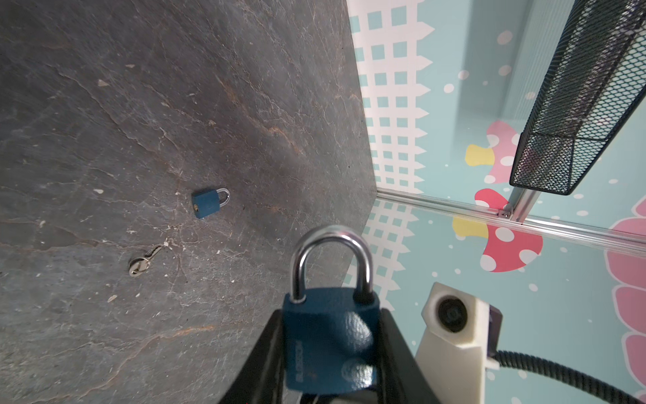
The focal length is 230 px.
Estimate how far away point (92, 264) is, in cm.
18.1
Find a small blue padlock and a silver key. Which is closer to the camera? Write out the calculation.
Small blue padlock: at (330, 320), depth ≈ 8.2 cm
Silver key: at (140, 263), depth ≈ 20.9 cm
Comparison: 8.2 < 20.9
Closer to the camera: small blue padlock
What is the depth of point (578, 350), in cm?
50.3
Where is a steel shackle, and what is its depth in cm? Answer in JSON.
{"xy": [337, 233], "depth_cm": 8.0}
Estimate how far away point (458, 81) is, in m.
0.501
